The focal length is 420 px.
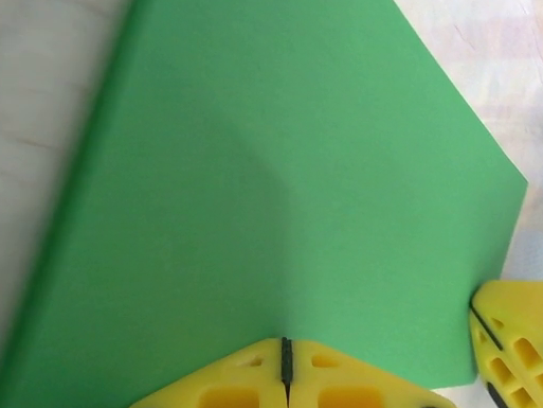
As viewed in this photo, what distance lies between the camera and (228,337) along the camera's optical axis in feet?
0.271

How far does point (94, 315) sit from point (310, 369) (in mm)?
38

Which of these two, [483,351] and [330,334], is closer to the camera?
[330,334]

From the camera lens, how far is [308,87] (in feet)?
0.280

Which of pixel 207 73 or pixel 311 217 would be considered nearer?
pixel 207 73

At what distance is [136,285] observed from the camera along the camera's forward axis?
0.067 metres

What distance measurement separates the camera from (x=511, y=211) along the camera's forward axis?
186 millimetres

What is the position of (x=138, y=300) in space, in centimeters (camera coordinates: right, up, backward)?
(-2.2, -1.6, -6.8)

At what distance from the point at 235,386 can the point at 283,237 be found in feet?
0.102

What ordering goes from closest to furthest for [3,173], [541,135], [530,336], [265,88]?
[3,173], [265,88], [530,336], [541,135]

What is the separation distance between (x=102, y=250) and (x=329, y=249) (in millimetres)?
55

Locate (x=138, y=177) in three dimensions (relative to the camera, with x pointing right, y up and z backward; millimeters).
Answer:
(-20, 4, -64)

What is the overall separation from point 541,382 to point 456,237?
6.0cm

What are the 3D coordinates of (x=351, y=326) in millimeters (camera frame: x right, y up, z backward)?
(22, -34, -112)

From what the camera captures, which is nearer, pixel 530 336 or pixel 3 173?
pixel 3 173

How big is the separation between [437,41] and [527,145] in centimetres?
10.0

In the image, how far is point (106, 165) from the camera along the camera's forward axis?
0.199 feet

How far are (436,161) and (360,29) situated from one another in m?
0.055

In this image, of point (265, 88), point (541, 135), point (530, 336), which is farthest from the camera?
point (541, 135)

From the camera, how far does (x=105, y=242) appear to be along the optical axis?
2.45 inches

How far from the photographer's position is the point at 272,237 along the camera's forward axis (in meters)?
0.086

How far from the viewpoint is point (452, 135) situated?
13.3 centimetres

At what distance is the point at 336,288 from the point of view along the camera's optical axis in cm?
10.4
